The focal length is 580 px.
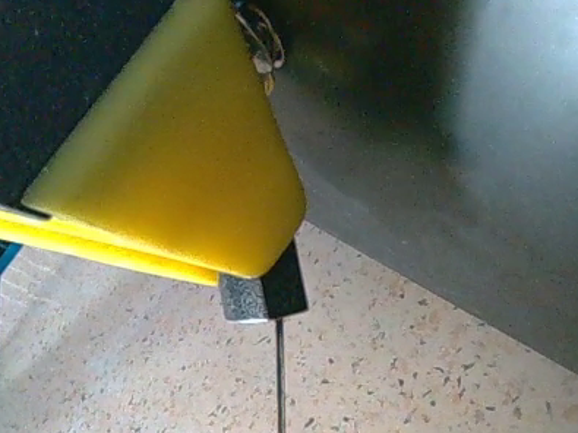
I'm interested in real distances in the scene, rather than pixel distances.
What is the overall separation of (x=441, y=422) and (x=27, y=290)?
16.85 inches

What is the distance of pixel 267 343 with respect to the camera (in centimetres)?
22.2

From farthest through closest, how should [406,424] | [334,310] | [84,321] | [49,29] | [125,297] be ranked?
1. [84,321]
2. [125,297]
3. [334,310]
4. [406,424]
5. [49,29]

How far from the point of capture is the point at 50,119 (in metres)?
0.063

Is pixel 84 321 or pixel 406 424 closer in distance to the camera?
pixel 406 424

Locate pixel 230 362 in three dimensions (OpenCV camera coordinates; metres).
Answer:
(-0.024, 0.060, 0.231)

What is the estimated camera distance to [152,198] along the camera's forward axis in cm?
7.1

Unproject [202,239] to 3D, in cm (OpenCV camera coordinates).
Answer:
(-1.2, 0.3, 7.8)

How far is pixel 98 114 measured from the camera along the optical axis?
6.5 centimetres

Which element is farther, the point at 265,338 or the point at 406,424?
the point at 265,338

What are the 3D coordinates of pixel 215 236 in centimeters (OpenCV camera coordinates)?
(-1.0, 0.3, 7.9)

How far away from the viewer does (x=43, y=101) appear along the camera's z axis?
0.063m

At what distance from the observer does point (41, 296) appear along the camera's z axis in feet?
1.475

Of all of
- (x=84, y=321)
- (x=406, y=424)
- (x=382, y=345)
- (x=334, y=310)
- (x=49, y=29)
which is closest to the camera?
(x=49, y=29)

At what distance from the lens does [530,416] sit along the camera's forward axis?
0.137 m

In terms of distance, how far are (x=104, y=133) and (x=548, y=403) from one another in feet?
0.401

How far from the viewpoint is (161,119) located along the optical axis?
69 millimetres

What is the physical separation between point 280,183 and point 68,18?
0.035 meters

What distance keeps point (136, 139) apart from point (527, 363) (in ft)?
0.395

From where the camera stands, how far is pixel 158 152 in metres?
0.070

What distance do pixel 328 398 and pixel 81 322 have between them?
0.231m

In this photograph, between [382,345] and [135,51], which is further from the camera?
[382,345]
